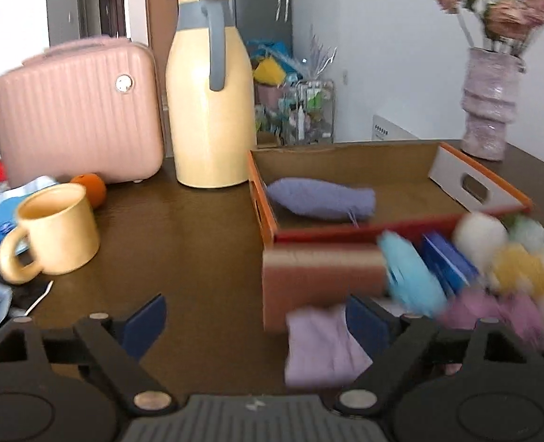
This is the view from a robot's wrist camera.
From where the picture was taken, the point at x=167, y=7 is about 405 cm away.
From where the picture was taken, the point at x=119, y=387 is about 6 cm away.
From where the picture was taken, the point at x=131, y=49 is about 46 cm away.
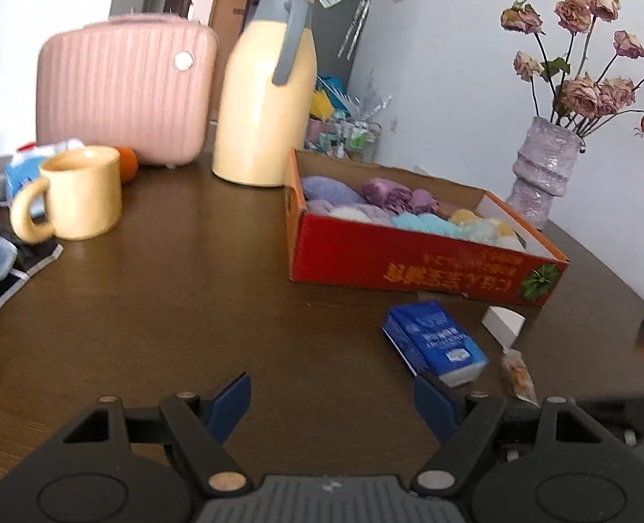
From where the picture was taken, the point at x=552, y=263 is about 35 cm away.
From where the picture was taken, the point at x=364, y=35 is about 252 cm away.
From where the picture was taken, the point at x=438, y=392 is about 11 cm away.
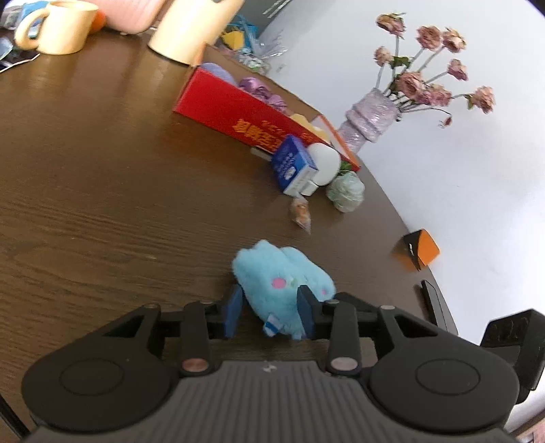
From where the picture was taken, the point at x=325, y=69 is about 134 cm away.
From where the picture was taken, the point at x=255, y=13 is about 214 cm away.
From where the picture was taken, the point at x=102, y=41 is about 30 cm away.
